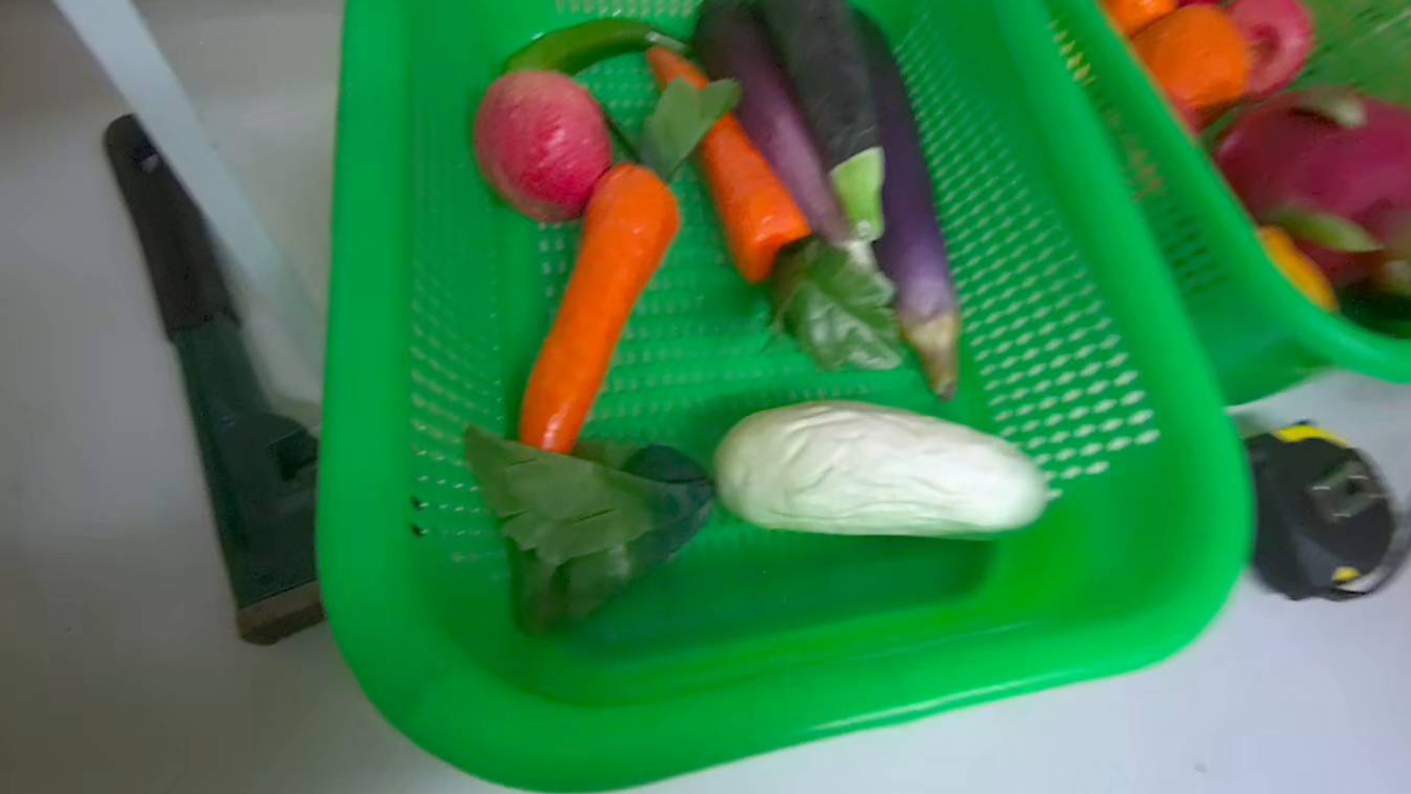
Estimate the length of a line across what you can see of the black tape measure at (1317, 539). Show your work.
Actual span ≈ 7.3 cm
Endpoints: (1293, 597), (1356, 449)
Apparent span = √((1356 - 1293)² + (597 - 449)²) = 161 px
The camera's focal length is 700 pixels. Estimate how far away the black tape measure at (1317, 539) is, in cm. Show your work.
Depth = focal length × actual span / apparent span = 700 × 7.3 / 161 = 31.7 cm
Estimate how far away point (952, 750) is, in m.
0.268
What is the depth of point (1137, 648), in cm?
19.4
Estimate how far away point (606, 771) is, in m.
0.158
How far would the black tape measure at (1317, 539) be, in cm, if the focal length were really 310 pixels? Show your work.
Depth = focal length × actual span / apparent span = 310 × 7.3 / 161 = 14.1 cm
